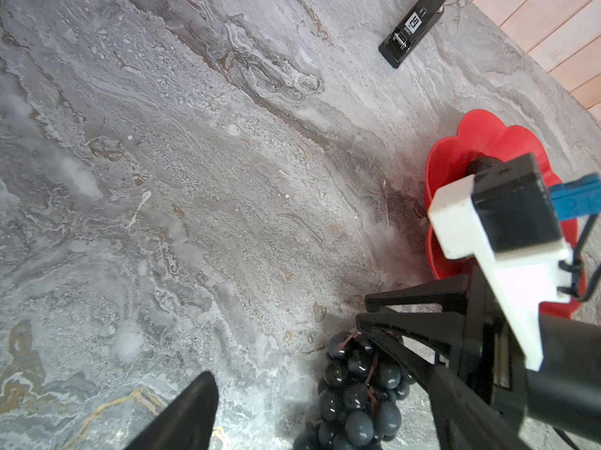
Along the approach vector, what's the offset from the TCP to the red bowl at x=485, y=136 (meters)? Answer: In the gripper's forward direction, the gap from the tips to the red bowl at x=485, y=136 measures 0.241 m.
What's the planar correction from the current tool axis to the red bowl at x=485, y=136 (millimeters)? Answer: To line the gripper up with the red bowl at x=485, y=136 in its own frame, it should move 185 mm to the right and 52 mm up.
